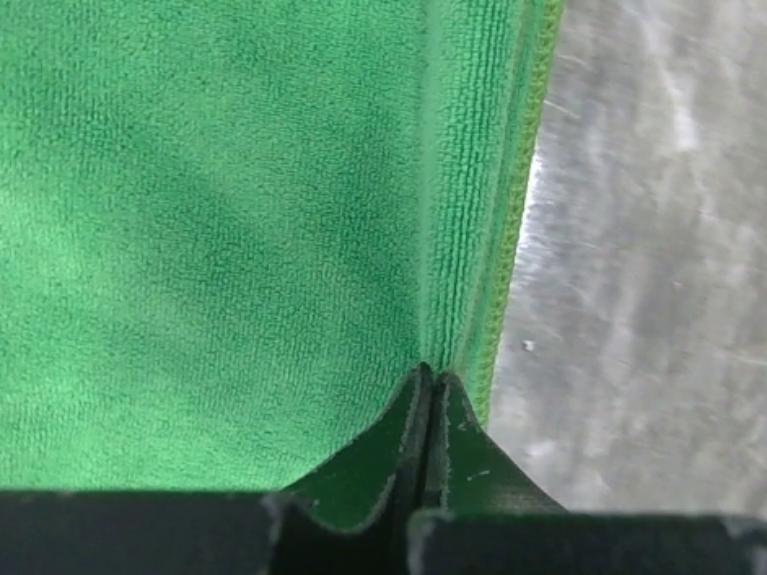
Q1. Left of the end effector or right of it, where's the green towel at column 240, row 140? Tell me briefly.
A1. To reach the green towel at column 240, row 140, the hand has to go left.

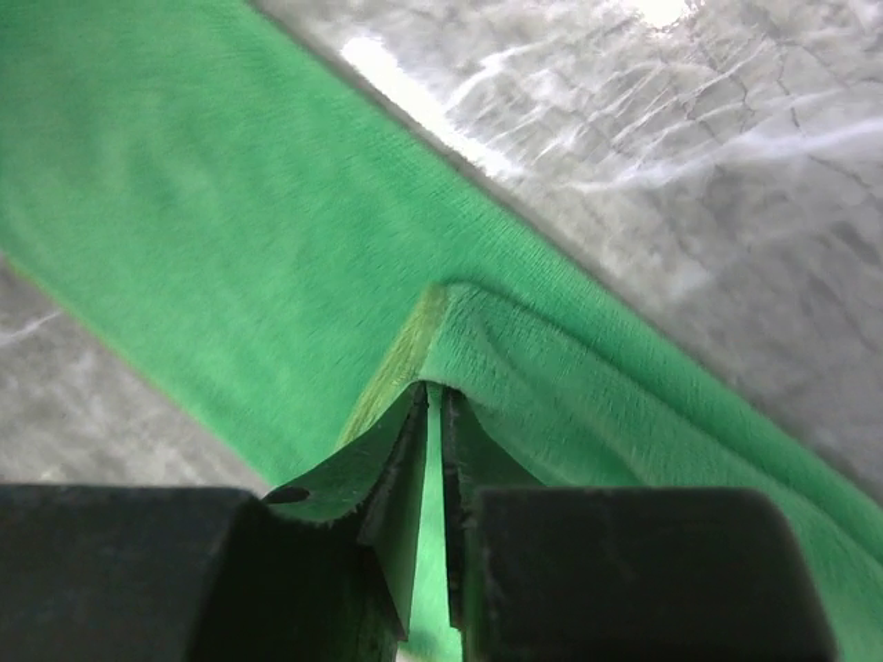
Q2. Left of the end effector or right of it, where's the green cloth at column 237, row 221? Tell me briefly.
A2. To reach the green cloth at column 237, row 221, the hand has to go left.

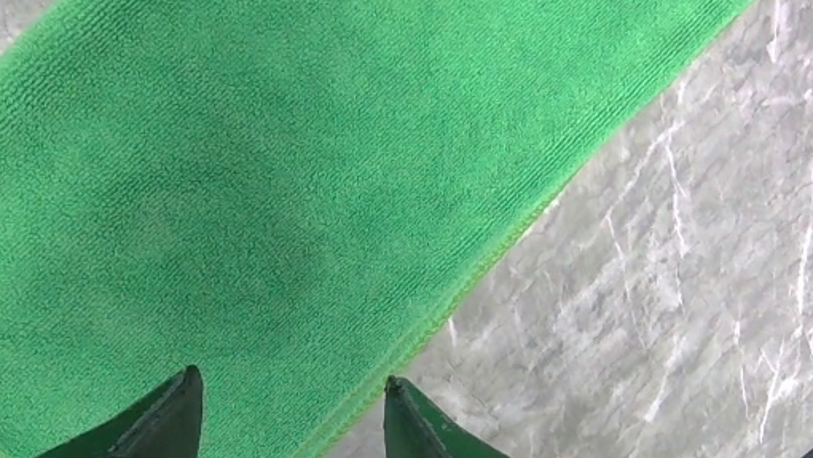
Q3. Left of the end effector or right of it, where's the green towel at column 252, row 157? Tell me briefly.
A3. To reach the green towel at column 252, row 157, the hand has to go left.

